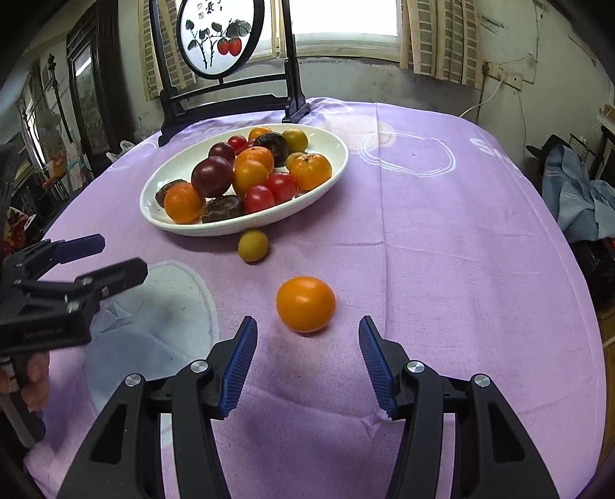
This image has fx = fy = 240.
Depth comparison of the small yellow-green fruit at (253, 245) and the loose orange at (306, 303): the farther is the small yellow-green fruit.
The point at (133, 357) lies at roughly 0.136 m from the camera.
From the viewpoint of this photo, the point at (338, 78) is 0.805 m away.
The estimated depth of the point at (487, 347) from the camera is 0.120 m.
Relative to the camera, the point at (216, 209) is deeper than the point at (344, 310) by 0.033 m.
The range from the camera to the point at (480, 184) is 0.239 m.
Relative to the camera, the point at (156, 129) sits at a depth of 1.136 m.
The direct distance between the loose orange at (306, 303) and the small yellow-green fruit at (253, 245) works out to 0.074 m.
